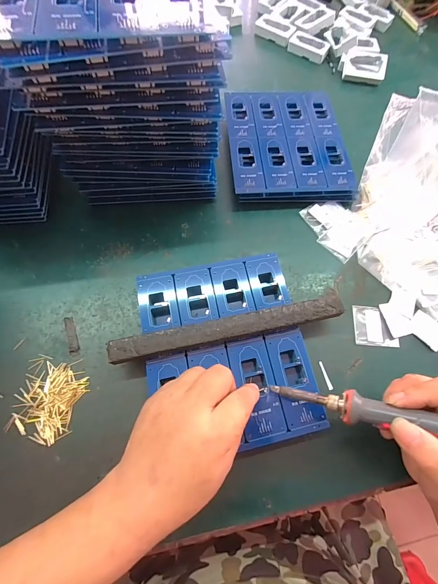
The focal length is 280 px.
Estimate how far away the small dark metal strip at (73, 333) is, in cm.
30.0
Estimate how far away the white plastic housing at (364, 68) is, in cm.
48.6
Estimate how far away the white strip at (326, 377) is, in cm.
30.3
